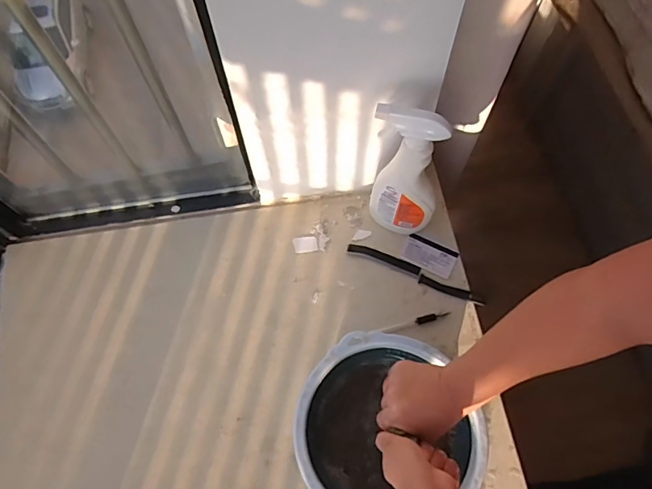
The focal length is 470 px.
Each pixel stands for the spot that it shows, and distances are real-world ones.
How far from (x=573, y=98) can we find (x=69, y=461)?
133.3 cm

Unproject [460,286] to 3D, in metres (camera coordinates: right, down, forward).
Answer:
(0.211, 0.067, 0.754)

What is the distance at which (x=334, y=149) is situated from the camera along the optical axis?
693mm

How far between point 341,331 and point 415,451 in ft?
0.865

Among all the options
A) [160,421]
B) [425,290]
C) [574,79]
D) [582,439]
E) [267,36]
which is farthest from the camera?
[574,79]

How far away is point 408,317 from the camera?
735 millimetres

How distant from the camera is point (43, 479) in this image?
2.134 ft

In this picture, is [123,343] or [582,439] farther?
[582,439]

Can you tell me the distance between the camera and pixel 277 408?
684mm

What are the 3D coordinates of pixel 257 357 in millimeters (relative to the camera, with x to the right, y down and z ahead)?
(-105, 170, 711)

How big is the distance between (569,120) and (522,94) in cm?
28.4

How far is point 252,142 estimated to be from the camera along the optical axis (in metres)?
0.661

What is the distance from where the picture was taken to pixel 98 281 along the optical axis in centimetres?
75.8

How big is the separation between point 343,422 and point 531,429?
27.50 inches

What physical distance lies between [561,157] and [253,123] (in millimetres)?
1019

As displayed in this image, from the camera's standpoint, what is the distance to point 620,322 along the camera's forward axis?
356mm

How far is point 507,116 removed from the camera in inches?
61.73

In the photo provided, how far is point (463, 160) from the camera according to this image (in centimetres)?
114.5

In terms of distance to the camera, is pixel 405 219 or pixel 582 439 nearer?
pixel 405 219

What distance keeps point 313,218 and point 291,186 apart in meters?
0.068

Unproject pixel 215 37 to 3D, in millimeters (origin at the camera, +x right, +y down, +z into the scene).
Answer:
(-115, -215, 486)

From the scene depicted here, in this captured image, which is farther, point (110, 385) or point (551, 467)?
point (551, 467)

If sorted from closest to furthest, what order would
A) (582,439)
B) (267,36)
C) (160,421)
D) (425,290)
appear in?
(267,36) < (160,421) < (425,290) < (582,439)
